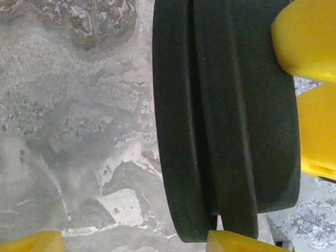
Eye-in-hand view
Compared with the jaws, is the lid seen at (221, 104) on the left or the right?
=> Right.
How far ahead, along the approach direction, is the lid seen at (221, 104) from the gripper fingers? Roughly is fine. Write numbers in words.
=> One centimetre.
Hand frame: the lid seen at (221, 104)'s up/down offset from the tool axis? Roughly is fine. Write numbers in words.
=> Up: four centimetres.
